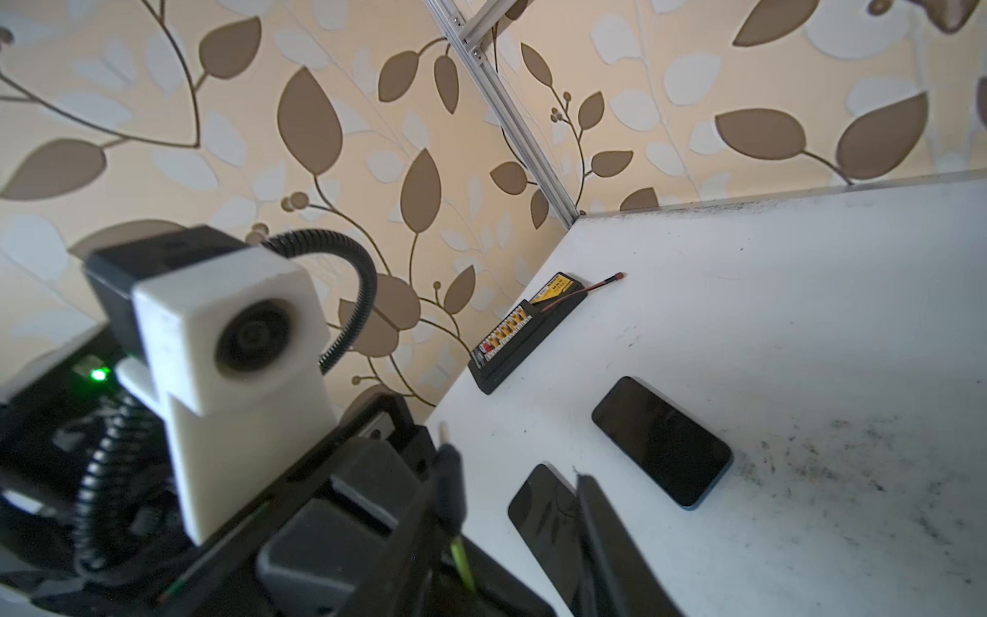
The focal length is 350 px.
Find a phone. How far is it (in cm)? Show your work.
Position in the image: (673, 448)
Endpoints: (639, 465), (683, 412)
Apparent size = √((683 - 639)² + (465 - 412)²) = 69 px
True size ≈ 7.2 cm
Distance from the camera = focal length × true size / apparent size = 350 × 7.2 / 69 = 36.5 cm
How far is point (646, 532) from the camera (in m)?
0.33
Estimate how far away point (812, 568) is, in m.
0.25
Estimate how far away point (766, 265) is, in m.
0.44
